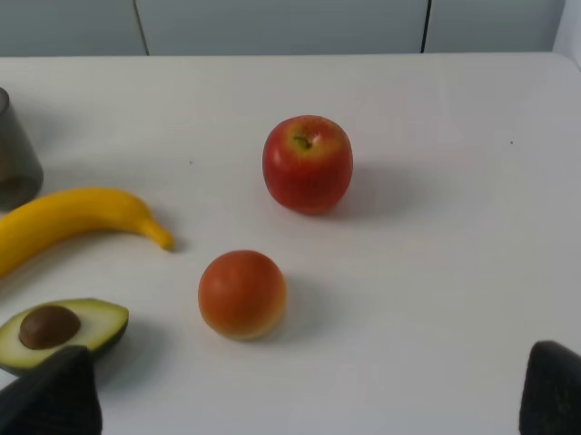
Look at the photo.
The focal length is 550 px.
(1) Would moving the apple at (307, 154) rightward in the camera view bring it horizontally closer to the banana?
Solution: no
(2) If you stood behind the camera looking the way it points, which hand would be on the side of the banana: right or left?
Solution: left
